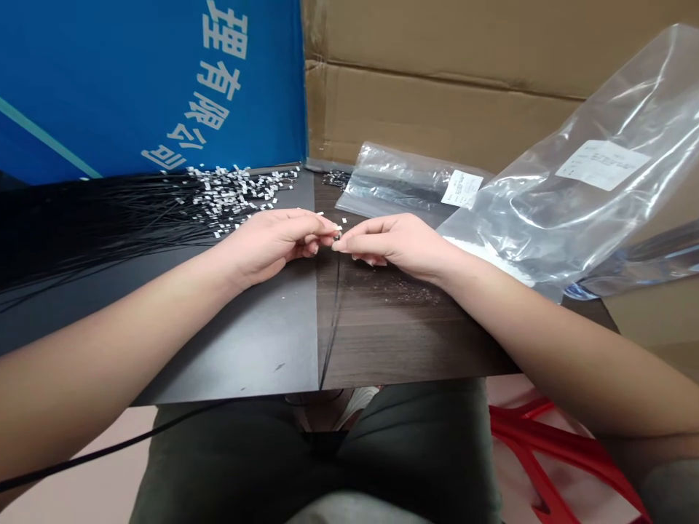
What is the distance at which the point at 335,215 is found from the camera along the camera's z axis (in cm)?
37.0

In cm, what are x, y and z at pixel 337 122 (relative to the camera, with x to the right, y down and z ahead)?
(-1.8, -26.9, 34.2)

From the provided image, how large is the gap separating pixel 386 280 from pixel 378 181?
21.7cm

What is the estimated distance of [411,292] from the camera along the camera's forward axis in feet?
0.972

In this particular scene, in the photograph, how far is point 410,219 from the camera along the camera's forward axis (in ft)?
0.774

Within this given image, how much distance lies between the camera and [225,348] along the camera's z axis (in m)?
0.234

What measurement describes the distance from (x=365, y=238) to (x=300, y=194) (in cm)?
22.9

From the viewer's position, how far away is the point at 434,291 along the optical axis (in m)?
0.300

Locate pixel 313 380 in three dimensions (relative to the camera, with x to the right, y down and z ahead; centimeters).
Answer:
(-3.5, 15.1, 22.2)

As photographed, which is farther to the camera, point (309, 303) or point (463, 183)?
point (463, 183)

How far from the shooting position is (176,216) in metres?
0.321

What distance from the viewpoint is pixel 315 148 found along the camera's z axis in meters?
0.386

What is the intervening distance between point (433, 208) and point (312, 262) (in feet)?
0.767

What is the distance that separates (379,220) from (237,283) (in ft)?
0.553

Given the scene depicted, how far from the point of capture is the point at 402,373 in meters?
0.236

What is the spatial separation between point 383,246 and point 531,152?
0.985 feet

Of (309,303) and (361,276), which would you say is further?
(361,276)

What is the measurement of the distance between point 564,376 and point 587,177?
0.283m

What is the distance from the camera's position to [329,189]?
416mm

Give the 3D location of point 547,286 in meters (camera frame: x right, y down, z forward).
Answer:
(0.244, 0.040, 0.287)
